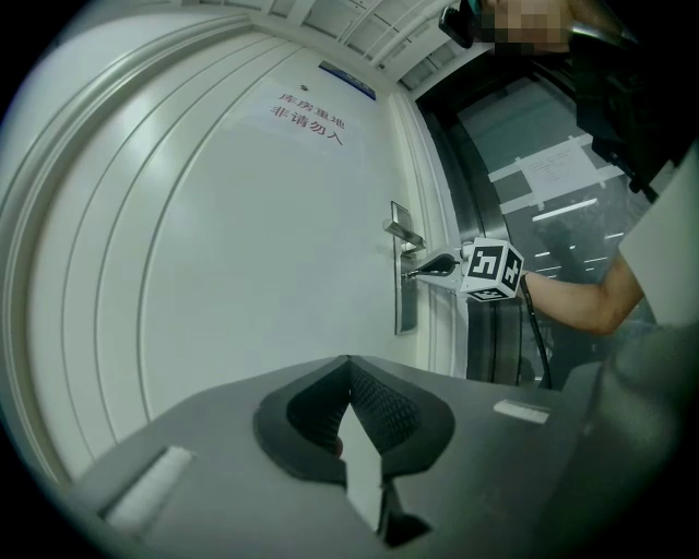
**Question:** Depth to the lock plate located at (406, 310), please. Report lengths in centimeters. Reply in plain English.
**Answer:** Around 36.1 cm.

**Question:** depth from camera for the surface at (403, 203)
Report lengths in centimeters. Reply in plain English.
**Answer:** It's 44.0 cm away.

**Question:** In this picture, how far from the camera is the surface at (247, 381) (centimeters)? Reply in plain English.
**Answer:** 6.6 cm.

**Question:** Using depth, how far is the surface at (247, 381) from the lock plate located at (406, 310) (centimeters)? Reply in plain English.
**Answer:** About 34.7 cm, straight-line.

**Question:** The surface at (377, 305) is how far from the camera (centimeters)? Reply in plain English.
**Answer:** It's roughly 32.6 cm from the lens.

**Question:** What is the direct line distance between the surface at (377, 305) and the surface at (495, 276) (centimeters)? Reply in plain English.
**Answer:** Estimated: 21.1 cm.

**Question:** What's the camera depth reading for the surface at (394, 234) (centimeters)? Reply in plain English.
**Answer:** 30.9 cm, roughly.

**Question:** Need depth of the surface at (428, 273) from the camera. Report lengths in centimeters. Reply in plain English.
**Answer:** It's roughly 32.2 cm from the lens.

